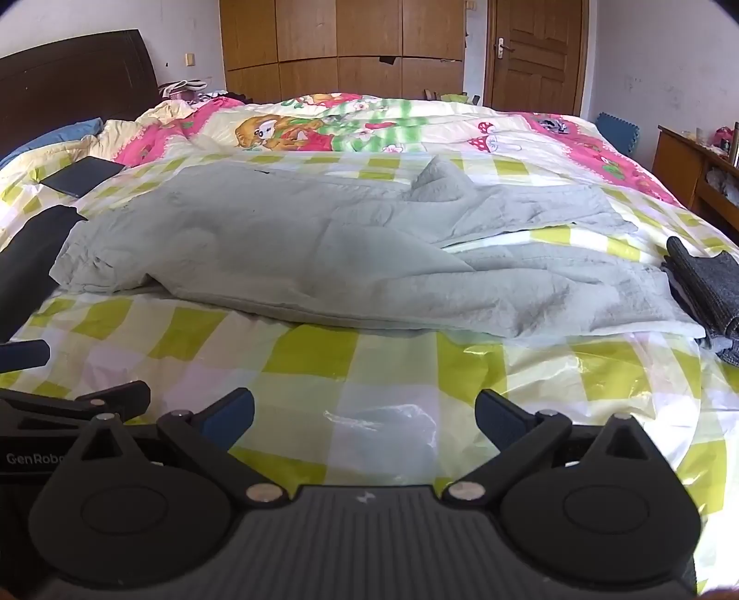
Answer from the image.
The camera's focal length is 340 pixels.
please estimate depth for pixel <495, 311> 0.26m, roughly.
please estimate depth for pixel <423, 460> 0.16m, roughly.
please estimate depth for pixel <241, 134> 0.81m, roughly.
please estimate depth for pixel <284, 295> 0.29m, roughly.
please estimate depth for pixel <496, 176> 0.51m, roughly.
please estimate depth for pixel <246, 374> 0.21m, roughly.
